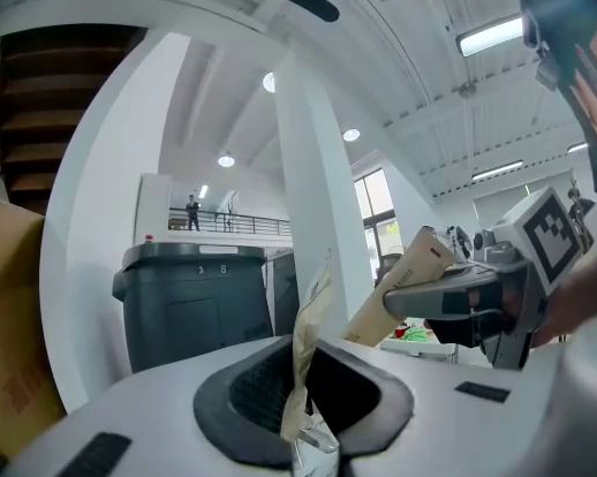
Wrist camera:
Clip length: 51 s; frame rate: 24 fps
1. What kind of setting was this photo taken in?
A large white indoor workspace
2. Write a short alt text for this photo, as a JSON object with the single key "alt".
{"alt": "Wide-angle gripper view of a bright white indoor space with a pillar, a railed balcony and a large dark lidded container"}
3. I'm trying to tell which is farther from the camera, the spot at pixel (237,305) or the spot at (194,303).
The more distant is the spot at pixel (237,305).
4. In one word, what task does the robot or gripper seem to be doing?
Grasping
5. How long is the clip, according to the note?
51 seconds
